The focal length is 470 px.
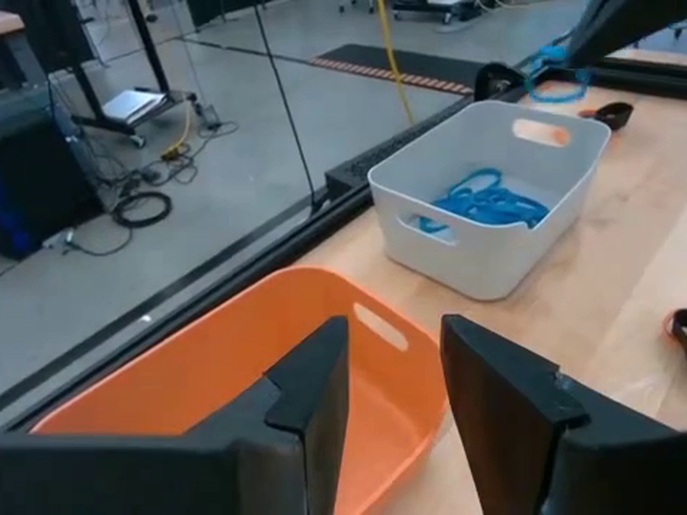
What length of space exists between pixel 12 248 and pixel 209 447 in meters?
2.51

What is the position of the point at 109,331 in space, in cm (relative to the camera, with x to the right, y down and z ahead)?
(-83.5, 26.3, 165.6)

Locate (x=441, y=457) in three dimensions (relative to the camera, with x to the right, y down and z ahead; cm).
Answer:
(5.9, 12.1, 27.8)

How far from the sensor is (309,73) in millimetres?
3485

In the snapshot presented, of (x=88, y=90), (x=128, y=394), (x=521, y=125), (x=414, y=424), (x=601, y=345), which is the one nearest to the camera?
(x=128, y=394)

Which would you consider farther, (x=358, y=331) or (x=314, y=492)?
(x=358, y=331)

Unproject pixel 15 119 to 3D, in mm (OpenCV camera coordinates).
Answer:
(-1411, -593, 1999)

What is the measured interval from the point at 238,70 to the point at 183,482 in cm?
412.2

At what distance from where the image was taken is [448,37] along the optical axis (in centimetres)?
372.0

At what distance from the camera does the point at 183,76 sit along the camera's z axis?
144.30 inches

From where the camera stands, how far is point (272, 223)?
2.03m

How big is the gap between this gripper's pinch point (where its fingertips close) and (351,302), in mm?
189

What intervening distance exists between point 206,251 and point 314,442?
77.34 inches

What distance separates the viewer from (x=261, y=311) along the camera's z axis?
30.8 centimetres

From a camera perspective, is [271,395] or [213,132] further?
[213,132]

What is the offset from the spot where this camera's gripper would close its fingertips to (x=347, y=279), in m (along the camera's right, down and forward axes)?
(-0.009, -0.006, 0.183)

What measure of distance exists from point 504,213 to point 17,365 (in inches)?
69.52

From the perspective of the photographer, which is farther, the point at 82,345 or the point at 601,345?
the point at 82,345

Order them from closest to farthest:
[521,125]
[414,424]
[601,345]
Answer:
1. [414,424]
2. [601,345]
3. [521,125]

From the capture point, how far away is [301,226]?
456 millimetres

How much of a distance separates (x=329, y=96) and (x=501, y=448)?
3.21 metres

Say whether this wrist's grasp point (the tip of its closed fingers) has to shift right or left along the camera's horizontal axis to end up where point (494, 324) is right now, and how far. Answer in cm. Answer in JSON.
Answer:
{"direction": "right", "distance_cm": 10.4}

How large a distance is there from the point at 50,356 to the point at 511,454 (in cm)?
187.0

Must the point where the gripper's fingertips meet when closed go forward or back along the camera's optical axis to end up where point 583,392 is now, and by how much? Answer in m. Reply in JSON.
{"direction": "back", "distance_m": 0.041}

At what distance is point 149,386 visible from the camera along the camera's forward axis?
0.28 meters

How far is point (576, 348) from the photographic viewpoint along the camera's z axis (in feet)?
1.06

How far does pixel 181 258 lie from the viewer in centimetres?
193.5
